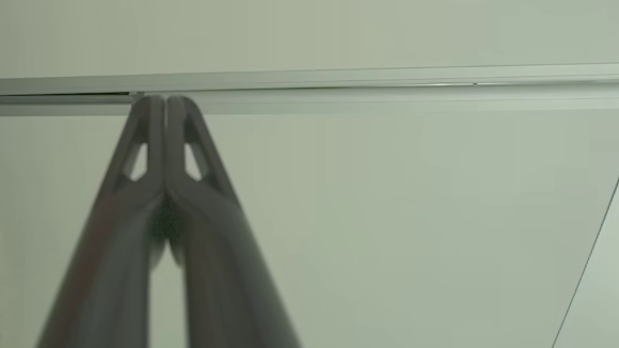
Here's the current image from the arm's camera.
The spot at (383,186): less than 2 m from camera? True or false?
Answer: true
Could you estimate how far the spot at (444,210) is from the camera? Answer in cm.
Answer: Estimated at 86.7 cm.
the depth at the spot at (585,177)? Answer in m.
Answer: Depth: 0.872 m.
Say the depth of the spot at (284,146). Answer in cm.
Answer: I'd say 76.6 cm.
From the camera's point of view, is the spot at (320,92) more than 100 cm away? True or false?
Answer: false
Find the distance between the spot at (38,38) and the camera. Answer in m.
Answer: It's roughly 0.612 m from the lens.
